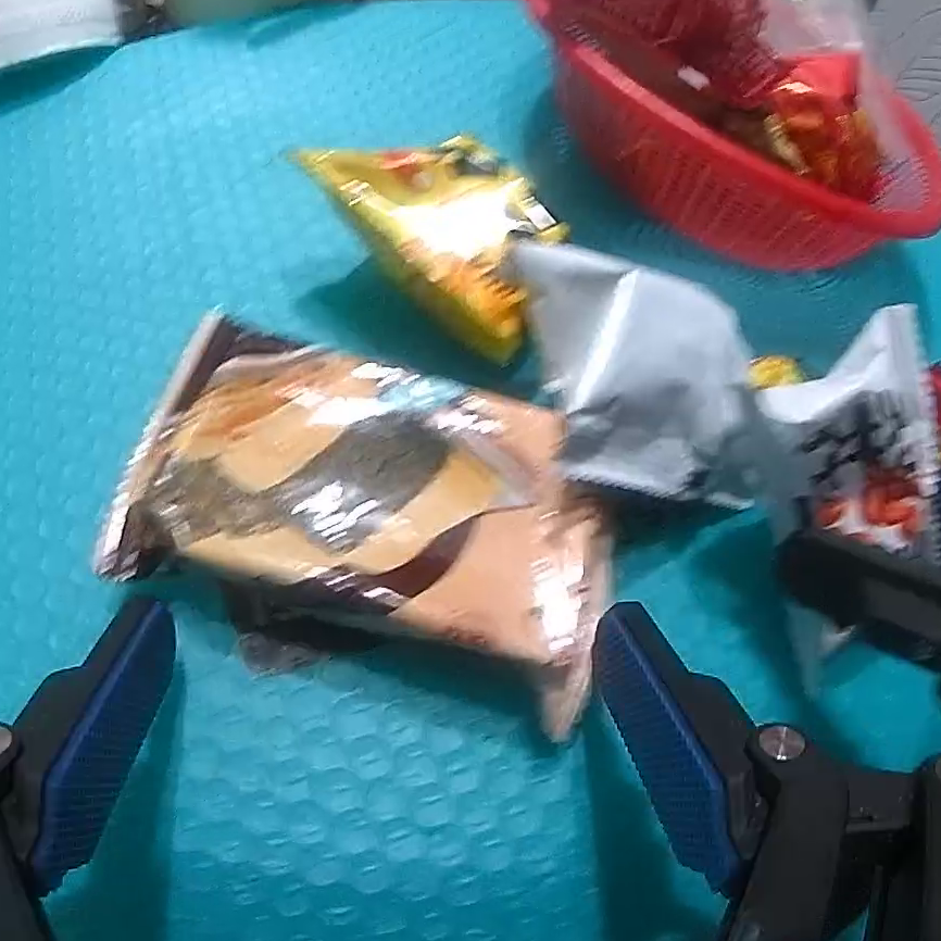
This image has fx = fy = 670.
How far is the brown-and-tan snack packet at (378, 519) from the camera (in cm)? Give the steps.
Actual size ≈ 9.6 cm
Opposite edges: (139, 443), (608, 593)
Size in pixels = √((608 - 139)² + (593 - 443)²) = 492 px
Distance = focal length × actual size / size in pixels = 670 × 9.6 / 492 = 13.1 cm
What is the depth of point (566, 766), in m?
0.117
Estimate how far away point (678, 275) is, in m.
0.198
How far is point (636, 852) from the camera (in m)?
0.107
